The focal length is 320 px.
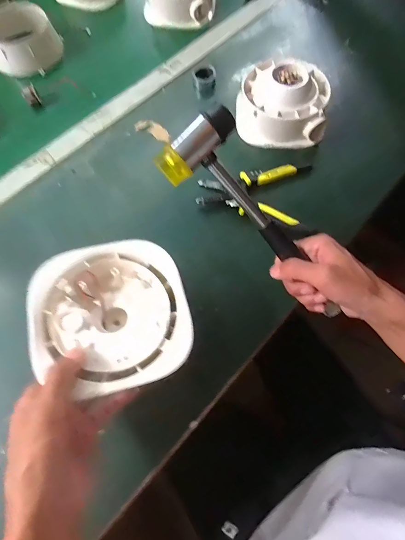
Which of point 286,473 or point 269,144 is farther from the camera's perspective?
point 286,473

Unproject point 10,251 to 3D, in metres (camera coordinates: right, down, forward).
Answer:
(-0.257, -0.025, 0.430)

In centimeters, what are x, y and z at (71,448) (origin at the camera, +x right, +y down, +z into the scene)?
(-10.4, 14.1, 25.3)

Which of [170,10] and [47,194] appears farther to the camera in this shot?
[170,10]

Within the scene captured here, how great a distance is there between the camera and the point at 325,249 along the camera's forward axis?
327 mm

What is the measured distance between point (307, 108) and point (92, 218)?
0.34 meters

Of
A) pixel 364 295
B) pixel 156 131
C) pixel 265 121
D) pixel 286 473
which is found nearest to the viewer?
pixel 364 295

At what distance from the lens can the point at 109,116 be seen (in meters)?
0.52

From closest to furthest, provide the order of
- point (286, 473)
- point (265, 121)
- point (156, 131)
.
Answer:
point (265, 121)
point (156, 131)
point (286, 473)

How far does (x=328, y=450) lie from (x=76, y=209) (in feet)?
1.99

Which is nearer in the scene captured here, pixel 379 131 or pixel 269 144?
pixel 269 144

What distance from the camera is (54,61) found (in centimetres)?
57.5

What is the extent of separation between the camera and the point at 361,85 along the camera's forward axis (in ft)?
2.00

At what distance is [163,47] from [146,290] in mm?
526

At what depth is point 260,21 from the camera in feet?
1.92

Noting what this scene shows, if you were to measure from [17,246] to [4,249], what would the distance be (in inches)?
0.66

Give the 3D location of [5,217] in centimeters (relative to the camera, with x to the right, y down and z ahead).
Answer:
(-27.4, -7.3, 44.7)

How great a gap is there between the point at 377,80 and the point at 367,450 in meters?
0.65

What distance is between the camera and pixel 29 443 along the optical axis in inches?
8.97

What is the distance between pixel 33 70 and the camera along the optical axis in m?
0.56

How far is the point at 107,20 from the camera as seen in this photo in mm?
623

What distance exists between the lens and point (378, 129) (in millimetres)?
635

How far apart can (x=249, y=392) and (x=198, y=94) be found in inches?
22.40
